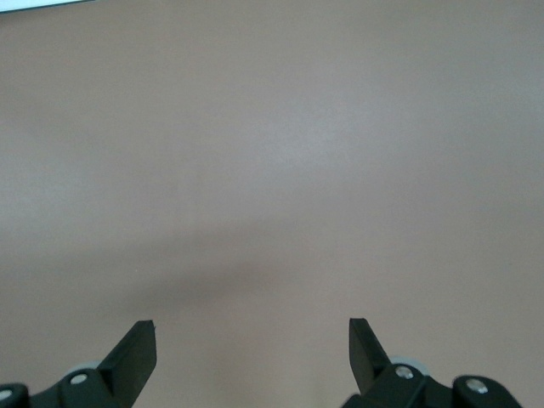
Prompt: Now find how far the spot at pixel 195,70 is from the spot at pixel 120,91.
(A) 27.1 cm
(B) 14.7 cm
(C) 50.3 cm
Response: (B) 14.7 cm

Prompt: Now find how far the spot at pixel 398,137 is from the spot at pixel 187,34.
(A) 25.6 cm
(B) 43.6 cm
Response: (B) 43.6 cm

Prompt: Now find how far the spot at pixel 399,110 is from the spot at pixel 76,68.
(A) 60.8 cm
(B) 102.1 cm
Response: (A) 60.8 cm

Prompt: More than 80 cm between the camera and the spot at pixel 76,68?
(A) Yes
(B) No
Response: (B) No

Prompt: What depth would a depth sensor at the camera report for the spot at pixel 138,89?
(A) 60.9 cm
(B) 94.5 cm
Response: (A) 60.9 cm

Prompt: Distance of the spot at pixel 399,110 from the lens?
(A) 61.7 cm
(B) 98.1 cm
Response: (A) 61.7 cm

Prompt: distance from camera to the spot at pixel 195,70?
(A) 60.7 cm
(B) 38.1 cm
(C) 24.0 cm
(D) 15.1 cm
Response: (A) 60.7 cm

